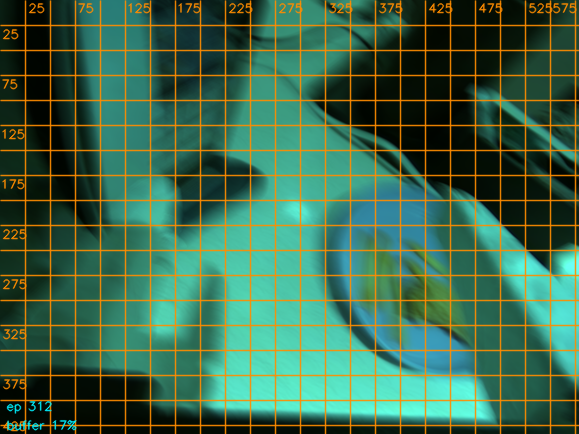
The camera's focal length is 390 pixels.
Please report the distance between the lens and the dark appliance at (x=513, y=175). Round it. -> 37 centimetres
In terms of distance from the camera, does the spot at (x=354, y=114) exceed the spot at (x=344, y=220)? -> yes
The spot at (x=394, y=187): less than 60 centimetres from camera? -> yes
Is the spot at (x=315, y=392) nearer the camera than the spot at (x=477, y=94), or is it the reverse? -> the spot at (x=315, y=392)
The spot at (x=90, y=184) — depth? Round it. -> 17 centimetres
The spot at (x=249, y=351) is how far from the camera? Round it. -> 30 centimetres
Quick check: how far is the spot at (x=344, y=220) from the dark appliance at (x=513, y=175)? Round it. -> 16 centimetres
